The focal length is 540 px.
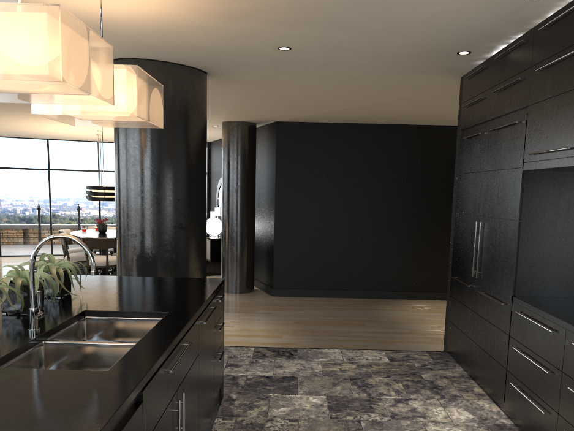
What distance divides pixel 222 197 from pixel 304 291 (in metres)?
2.00

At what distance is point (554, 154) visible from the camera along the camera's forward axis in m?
3.05

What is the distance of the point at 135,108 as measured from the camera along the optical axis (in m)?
2.83

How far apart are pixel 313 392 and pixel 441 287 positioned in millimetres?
5205

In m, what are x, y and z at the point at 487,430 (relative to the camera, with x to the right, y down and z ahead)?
(1.26, 1.35, 3.28)

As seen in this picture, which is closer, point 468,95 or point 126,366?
point 126,366

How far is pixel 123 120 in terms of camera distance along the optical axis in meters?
3.27

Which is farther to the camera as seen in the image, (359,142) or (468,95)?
(359,142)

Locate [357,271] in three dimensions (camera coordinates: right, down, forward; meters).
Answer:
(1.12, 0.90, 8.56)

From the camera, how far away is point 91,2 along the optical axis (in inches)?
129

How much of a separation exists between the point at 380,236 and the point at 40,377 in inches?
283

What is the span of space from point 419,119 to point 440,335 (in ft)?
10.4

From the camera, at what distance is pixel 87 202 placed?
1322 centimetres

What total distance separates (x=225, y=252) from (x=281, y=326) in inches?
95.6

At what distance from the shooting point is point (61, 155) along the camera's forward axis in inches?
511

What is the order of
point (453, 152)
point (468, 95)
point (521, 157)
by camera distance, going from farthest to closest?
point (453, 152)
point (468, 95)
point (521, 157)

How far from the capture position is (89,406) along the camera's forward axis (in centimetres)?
150

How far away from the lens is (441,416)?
11.4 feet

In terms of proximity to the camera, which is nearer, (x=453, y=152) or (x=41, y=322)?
(x=41, y=322)

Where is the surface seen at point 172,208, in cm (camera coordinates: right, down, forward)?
(-101, -6, 479)

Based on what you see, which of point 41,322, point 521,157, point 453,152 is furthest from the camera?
point 453,152

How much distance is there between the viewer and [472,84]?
4586 mm

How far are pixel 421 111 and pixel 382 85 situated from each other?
1.80 metres
